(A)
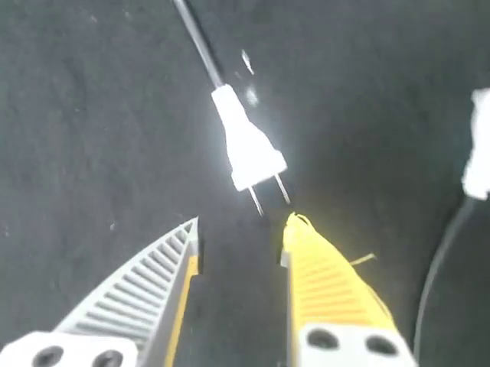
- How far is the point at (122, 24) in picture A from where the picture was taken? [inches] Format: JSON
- {"value_in": 5.2}
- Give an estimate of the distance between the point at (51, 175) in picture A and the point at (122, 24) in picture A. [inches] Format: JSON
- {"value_in": 2.8}
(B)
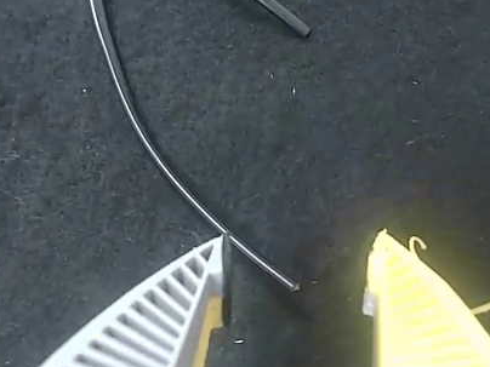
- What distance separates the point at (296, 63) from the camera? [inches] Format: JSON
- {"value_in": 7.5}
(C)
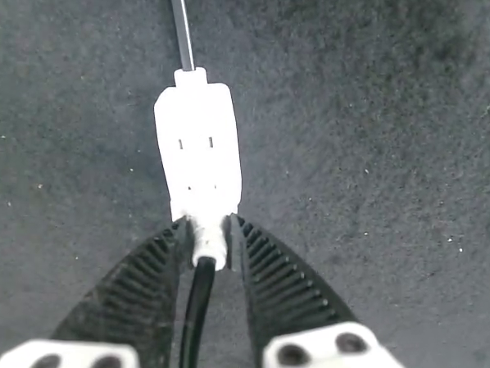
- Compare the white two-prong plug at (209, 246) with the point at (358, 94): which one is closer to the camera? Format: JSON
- {"value": "white two-prong plug at (209, 246)"}
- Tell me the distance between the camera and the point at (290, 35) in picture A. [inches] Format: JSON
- {"value_in": 5.0}
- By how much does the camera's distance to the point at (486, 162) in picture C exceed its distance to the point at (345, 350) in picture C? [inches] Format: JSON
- {"value_in": 3.7}
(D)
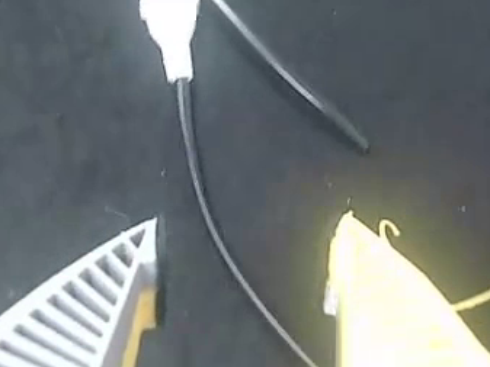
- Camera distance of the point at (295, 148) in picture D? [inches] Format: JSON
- {"value_in": 9.8}
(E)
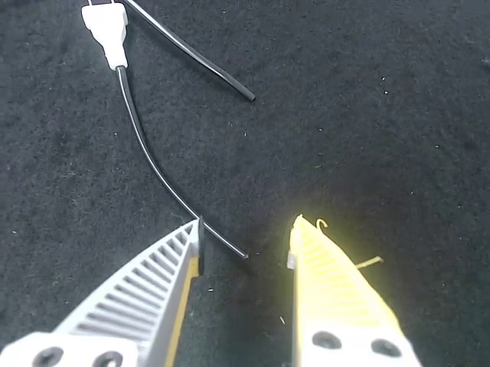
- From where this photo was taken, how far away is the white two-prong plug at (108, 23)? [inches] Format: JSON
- {"value_in": 7.6}
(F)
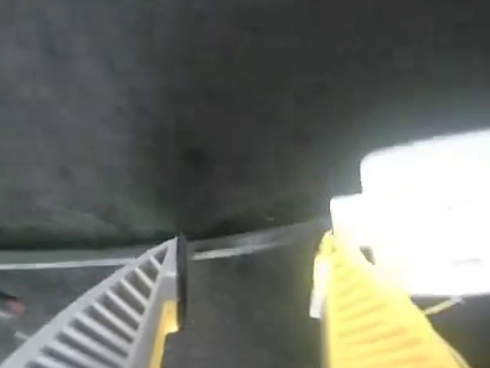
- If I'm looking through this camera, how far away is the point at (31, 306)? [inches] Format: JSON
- {"value_in": 5.3}
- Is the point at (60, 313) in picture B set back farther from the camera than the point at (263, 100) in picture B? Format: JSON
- {"value": false}
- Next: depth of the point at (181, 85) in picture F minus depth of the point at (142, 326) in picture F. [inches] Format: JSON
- {"value_in": 0.8}
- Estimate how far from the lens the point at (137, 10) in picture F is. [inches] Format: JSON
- {"value_in": 4.6}
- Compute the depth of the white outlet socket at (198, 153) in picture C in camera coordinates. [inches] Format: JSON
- {"value_in": 5.7}
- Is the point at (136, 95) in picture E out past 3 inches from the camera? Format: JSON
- {"value": true}
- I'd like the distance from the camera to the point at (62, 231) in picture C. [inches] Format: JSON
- {"value_in": 7.0}
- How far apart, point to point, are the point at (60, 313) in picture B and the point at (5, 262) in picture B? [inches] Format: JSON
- {"value_in": 0.9}
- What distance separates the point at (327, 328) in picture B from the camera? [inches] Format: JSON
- {"value_in": 6.4}
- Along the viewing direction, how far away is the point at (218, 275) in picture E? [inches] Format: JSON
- {"value_in": 6.4}
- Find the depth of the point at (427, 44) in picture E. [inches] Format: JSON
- {"value_in": 9.2}
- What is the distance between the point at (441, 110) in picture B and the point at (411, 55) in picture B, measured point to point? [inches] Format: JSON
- {"value_in": 0.9}
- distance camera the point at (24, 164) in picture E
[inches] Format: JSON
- {"value_in": 6.7}
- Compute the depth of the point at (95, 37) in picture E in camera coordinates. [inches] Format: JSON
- {"value_in": 7.6}
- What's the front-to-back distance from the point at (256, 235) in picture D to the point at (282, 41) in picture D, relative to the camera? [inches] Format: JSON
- {"value_in": 1.4}
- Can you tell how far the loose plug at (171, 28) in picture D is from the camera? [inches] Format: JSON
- {"value_in": 10.0}
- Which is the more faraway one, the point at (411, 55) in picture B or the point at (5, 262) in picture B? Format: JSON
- {"value": "point at (411, 55) in picture B"}
